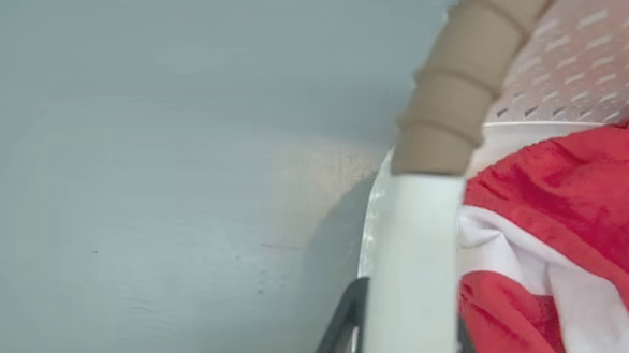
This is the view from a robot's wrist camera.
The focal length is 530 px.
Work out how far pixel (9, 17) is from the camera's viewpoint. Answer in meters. About 0.249 meters from the camera.
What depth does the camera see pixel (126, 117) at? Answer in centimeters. Close to 24.0 centimeters.
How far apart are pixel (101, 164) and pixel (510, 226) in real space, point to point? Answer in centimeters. Looks like 16.6 centimeters.
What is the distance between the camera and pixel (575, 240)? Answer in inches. Estimated at 6.4 inches.
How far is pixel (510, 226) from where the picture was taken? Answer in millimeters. Looks like 167 millimeters.
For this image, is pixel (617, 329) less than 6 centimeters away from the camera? No
